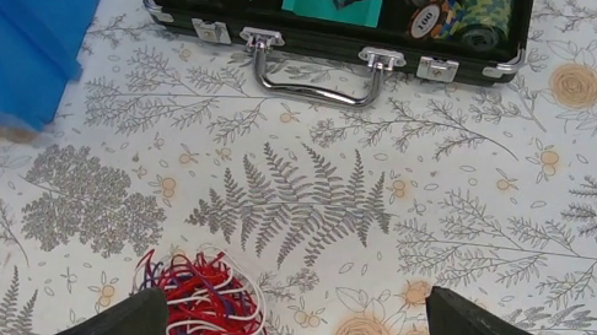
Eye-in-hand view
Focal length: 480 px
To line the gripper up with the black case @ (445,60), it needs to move 107 mm to the right.
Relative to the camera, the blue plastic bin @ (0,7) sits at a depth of 320 mm.
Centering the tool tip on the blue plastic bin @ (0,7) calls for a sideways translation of 200 mm to the left.
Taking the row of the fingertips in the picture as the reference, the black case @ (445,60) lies above it.
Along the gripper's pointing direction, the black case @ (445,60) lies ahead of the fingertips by 246 mm.
